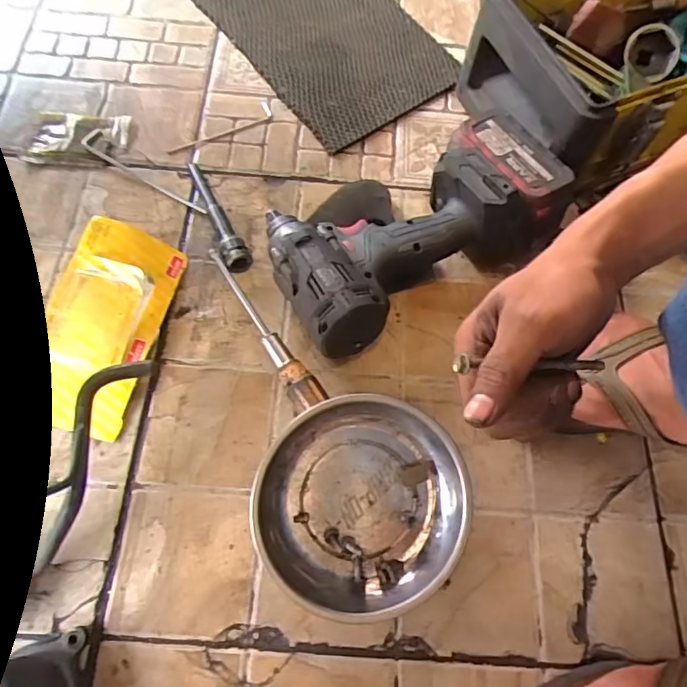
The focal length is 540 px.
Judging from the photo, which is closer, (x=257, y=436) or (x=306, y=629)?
(x=306, y=629)

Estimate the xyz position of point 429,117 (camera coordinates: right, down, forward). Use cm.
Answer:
(8.9, -23.6, 56.6)

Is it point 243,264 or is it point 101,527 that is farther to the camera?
point 243,264

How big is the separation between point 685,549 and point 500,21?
1.504ft

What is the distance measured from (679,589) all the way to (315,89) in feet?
1.81

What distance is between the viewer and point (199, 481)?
1.341 feet

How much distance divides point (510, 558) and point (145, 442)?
287 millimetres

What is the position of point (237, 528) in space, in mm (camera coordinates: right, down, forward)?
(-78, 135, 397)

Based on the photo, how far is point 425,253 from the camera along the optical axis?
1.462 ft

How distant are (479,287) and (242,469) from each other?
261mm

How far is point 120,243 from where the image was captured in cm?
46.3

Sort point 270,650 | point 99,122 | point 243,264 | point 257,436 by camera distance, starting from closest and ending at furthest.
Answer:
1. point 270,650
2. point 257,436
3. point 243,264
4. point 99,122

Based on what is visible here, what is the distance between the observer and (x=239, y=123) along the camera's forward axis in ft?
1.81

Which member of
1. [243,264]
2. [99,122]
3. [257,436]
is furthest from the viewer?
[99,122]

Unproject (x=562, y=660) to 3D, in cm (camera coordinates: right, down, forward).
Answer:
(15.1, 21.8, 37.4)

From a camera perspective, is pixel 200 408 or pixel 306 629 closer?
pixel 306 629

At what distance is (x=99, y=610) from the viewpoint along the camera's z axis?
372 mm

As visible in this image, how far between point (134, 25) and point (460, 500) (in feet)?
1.94

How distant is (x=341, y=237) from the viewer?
17.84 inches

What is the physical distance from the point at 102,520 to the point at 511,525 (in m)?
0.30

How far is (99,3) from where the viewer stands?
2.001 feet

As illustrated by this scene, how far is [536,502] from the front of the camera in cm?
41.7

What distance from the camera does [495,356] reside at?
0.28 m
